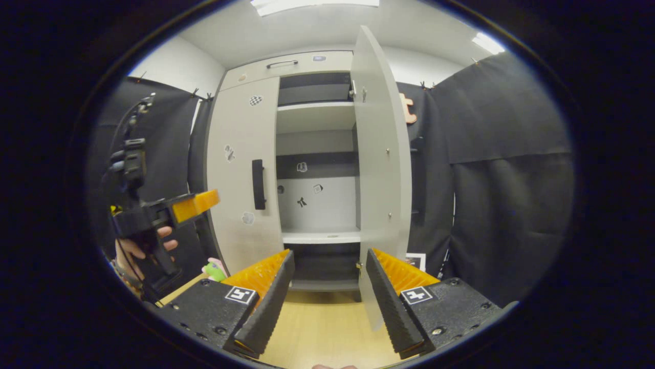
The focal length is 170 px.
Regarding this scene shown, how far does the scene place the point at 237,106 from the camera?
0.410 metres

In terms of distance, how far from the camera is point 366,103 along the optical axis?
0.971 ft

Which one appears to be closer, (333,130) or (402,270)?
(402,270)

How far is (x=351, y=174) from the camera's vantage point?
658 millimetres

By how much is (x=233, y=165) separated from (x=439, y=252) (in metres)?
1.390

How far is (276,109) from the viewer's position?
0.417 m

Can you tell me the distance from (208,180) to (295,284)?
544 mm

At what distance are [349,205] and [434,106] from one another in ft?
3.406

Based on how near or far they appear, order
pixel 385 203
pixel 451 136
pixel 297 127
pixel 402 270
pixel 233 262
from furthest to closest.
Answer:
1. pixel 451 136
2. pixel 297 127
3. pixel 233 262
4. pixel 385 203
5. pixel 402 270

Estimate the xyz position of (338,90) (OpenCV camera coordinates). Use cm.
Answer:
(3.8, -43.4, 54.1)

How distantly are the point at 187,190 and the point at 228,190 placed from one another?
791mm

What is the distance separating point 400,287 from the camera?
0.260 ft

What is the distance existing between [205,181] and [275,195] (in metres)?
0.257

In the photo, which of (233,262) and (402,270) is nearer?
(402,270)

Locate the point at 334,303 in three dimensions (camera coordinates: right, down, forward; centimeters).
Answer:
(2.4, 51.8, 50.6)

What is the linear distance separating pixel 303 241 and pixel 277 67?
674 mm

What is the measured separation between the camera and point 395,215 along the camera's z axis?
0.197 m

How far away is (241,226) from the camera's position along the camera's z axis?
0.442 metres

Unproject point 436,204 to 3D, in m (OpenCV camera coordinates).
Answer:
(0.709, 0.117, 0.911)

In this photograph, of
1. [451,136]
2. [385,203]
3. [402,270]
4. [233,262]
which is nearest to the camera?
[402,270]

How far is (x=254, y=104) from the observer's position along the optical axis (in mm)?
410

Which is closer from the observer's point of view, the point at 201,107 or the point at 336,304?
the point at 336,304

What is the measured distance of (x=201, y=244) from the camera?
90.3cm
